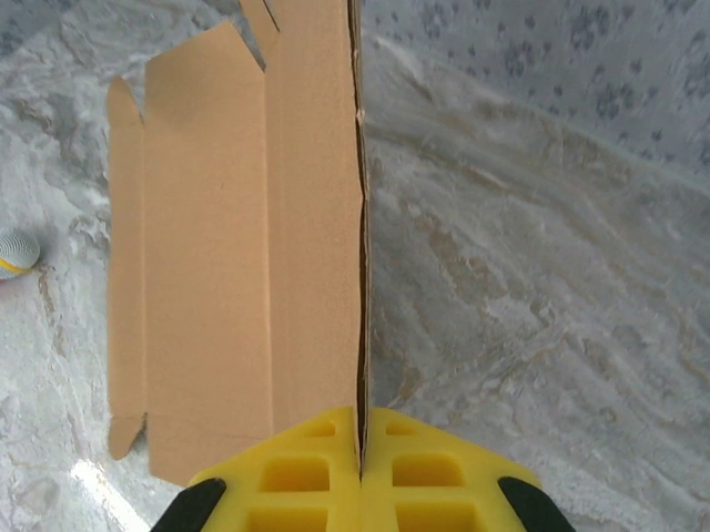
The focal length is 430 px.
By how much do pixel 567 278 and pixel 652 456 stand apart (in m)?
0.169

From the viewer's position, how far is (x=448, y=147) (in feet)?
1.642

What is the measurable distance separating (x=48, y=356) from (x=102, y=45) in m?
0.441

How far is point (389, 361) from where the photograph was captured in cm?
41.4

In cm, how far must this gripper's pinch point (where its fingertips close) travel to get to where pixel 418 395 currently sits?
32.3

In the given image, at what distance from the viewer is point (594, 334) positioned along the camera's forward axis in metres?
0.409

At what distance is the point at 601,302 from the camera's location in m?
0.420

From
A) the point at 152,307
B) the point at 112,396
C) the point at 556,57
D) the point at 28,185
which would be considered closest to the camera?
the point at 152,307

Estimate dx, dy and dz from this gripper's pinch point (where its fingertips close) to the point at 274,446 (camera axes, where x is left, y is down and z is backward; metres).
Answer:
(0.015, -0.004, 0.019)

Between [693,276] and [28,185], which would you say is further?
[28,185]

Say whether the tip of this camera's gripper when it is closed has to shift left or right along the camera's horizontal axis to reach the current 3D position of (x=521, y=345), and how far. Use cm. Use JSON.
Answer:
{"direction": "right", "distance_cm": 15.6}

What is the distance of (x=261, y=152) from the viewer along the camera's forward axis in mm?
295

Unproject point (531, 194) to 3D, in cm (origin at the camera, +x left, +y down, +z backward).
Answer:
(-19.1, -7.9, -47.0)

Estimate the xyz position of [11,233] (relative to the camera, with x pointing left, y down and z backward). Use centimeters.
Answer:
(36.2, -3.5, -44.9)

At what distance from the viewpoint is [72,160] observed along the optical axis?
21.02 inches

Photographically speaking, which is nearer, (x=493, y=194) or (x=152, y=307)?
(x=152, y=307)

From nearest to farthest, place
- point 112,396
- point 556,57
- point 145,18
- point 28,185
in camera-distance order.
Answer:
point 112,396 < point 556,57 < point 28,185 < point 145,18

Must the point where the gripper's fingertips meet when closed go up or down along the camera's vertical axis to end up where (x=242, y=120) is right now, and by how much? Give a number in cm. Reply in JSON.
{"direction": "up", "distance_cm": 14.1}

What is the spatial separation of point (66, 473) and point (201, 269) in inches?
9.86

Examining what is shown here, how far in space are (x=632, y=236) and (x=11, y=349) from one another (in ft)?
2.146

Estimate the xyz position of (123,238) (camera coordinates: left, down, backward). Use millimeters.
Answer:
(219, -26, -405)

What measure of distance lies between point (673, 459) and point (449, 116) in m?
0.408

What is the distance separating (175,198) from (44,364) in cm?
24.2

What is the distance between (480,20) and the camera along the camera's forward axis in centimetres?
49.2

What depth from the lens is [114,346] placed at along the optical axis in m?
0.407

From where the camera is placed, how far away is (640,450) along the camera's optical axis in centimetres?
36.9

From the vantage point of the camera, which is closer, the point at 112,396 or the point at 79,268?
the point at 112,396
